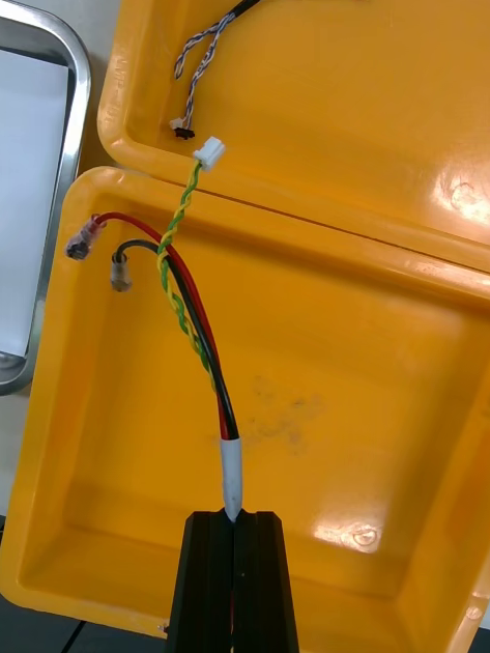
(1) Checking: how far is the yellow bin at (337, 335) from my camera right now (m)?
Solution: Approx. 0.318 m.
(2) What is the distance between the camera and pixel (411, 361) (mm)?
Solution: Approx. 324 mm.
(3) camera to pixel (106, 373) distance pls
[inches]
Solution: Approx. 12.5 in.
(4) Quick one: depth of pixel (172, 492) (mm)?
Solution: Approx. 340 mm.
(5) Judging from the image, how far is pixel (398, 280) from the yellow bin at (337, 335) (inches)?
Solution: Approx. 2.4 in.
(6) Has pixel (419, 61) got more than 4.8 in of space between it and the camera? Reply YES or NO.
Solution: YES.
